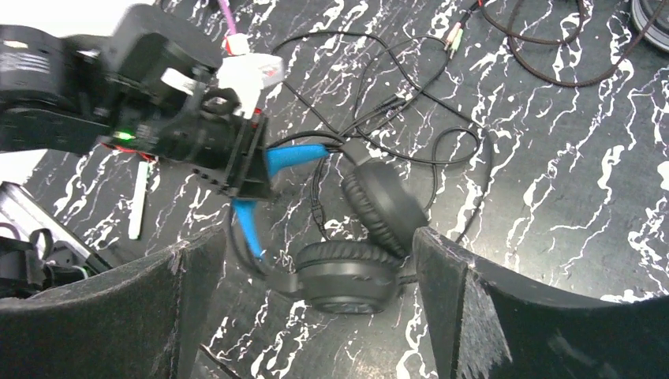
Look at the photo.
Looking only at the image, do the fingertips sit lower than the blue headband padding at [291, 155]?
Yep.
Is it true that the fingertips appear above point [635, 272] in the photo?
Yep.
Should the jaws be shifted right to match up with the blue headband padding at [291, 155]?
Nope
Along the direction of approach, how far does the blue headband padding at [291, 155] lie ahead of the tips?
0.21 m forward.
